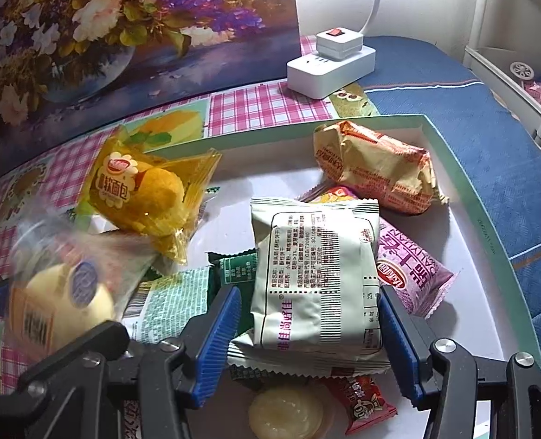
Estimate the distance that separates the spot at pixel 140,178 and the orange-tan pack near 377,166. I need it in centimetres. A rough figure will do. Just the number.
14
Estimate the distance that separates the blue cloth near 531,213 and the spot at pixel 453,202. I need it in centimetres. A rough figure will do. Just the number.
8
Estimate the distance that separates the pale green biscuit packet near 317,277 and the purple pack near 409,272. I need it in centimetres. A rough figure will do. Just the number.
5
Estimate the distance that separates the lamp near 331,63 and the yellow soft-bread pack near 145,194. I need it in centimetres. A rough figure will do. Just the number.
23
